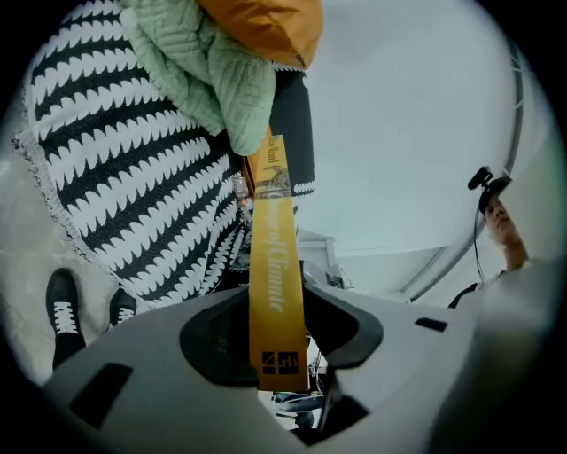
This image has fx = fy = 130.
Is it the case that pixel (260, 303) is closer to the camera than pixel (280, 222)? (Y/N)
Y
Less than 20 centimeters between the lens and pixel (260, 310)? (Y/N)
Y
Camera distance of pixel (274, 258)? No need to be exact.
10 centimeters
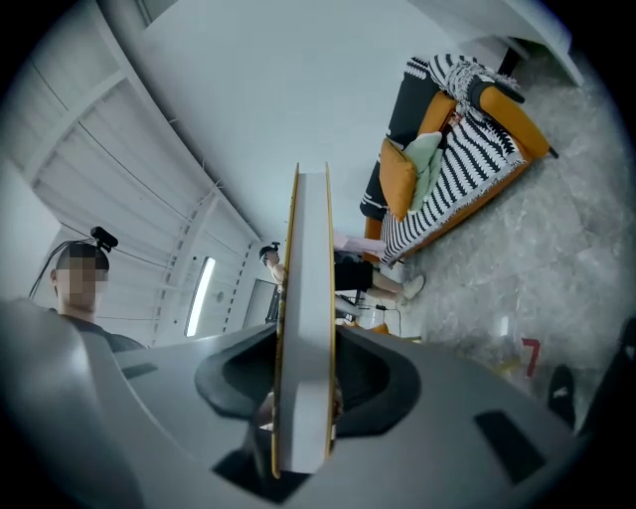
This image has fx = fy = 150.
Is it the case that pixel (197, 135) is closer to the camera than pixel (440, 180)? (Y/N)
N
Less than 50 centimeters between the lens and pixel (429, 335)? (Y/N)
N
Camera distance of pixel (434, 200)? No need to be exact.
63 centimeters
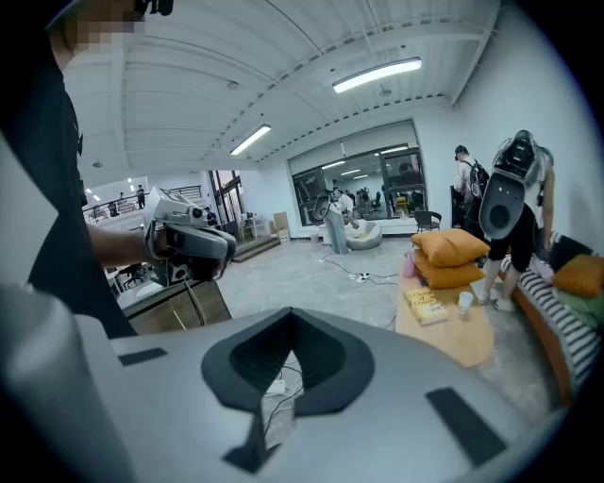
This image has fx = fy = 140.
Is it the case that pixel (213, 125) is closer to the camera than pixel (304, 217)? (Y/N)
Y
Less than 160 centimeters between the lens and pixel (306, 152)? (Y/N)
N
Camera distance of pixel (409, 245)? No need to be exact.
233 centimeters
